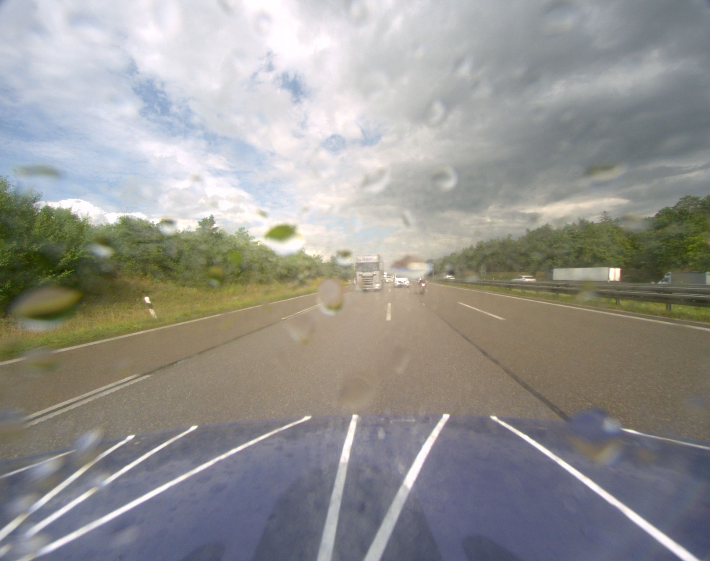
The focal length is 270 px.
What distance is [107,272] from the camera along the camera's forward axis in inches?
651

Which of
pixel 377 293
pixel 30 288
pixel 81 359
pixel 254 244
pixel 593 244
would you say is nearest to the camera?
pixel 81 359

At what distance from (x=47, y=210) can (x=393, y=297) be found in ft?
69.3

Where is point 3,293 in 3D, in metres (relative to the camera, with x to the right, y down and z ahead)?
(-12.73, 0.47, 9.75)

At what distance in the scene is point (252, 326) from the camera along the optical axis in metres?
9.67

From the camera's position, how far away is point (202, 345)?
699cm

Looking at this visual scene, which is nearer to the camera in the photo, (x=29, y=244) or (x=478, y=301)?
(x=29, y=244)

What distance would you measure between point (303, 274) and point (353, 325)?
36.0m

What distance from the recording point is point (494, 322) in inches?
357

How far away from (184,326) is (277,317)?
3.36 meters

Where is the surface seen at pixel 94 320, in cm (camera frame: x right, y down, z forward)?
(-1187, 182, 1225)

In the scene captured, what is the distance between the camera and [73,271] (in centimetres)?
1243

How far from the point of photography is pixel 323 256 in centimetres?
7444

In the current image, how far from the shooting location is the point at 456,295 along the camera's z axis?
2093 centimetres

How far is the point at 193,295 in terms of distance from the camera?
19.8 meters

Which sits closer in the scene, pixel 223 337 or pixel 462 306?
pixel 223 337

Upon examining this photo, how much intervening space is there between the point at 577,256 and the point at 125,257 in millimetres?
94379

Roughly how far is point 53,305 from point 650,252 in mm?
82560

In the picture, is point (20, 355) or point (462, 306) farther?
point (462, 306)

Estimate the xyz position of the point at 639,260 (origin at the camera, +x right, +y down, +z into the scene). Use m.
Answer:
(64.64, -4.47, 61.02)

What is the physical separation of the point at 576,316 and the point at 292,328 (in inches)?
406

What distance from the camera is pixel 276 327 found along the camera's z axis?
911 centimetres

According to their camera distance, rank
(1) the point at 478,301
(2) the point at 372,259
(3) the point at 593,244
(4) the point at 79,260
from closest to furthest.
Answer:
(4) the point at 79,260
(1) the point at 478,301
(2) the point at 372,259
(3) the point at 593,244
